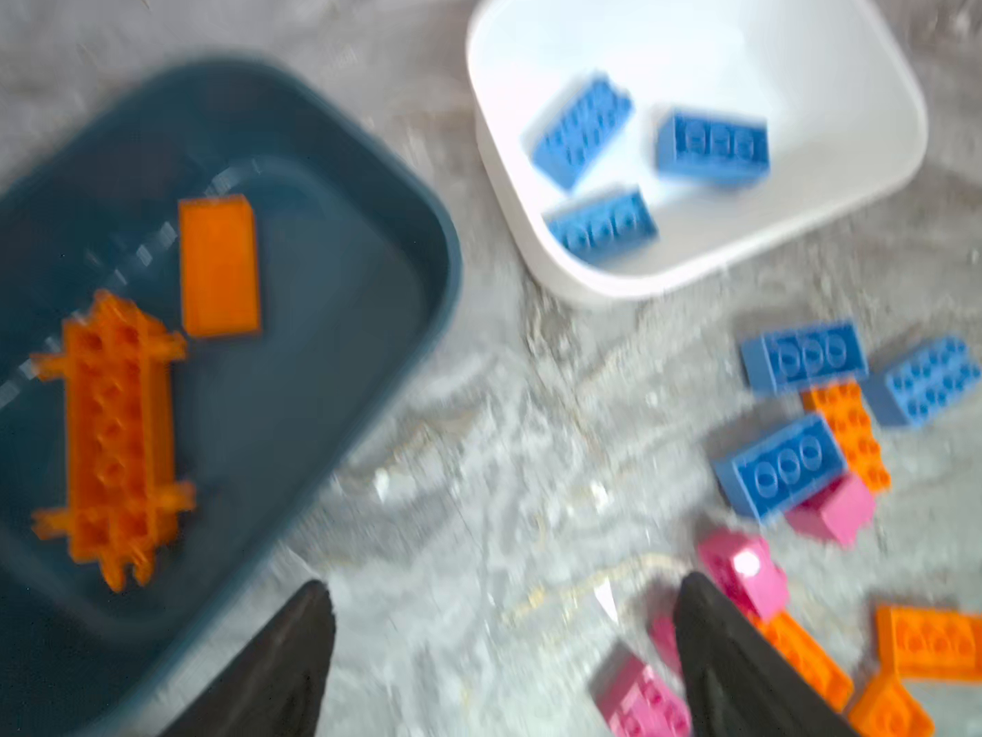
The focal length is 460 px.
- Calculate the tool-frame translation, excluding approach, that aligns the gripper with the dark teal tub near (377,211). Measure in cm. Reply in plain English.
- The in-plane displacement from the gripper axis to the dark teal tub near (377,211) amounts to 6.3 cm to the left and 3.3 cm up.
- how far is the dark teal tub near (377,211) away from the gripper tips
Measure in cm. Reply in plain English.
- Around 20.1 cm to the dark teal tub near (377,211).
